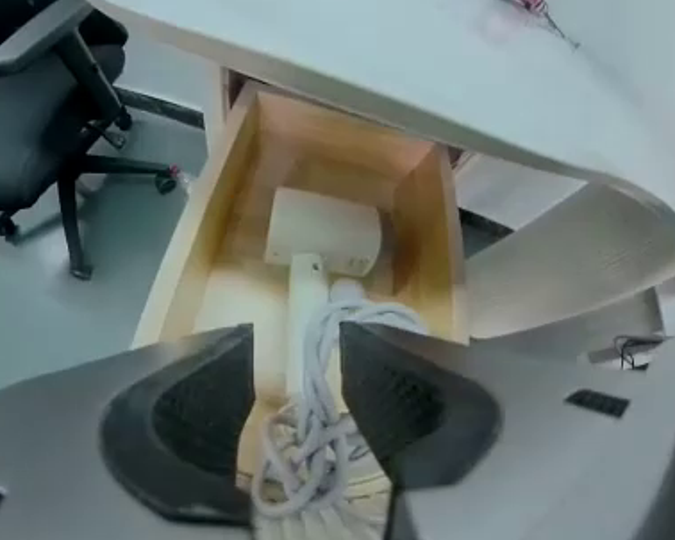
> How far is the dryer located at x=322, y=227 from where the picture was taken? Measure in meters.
Looks like 0.227 m.
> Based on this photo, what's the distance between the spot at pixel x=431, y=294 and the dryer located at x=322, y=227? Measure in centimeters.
Close to 11.1 cm.
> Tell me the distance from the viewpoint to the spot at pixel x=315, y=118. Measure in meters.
It's roughly 0.239 m from the lens.
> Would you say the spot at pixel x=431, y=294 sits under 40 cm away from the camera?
yes
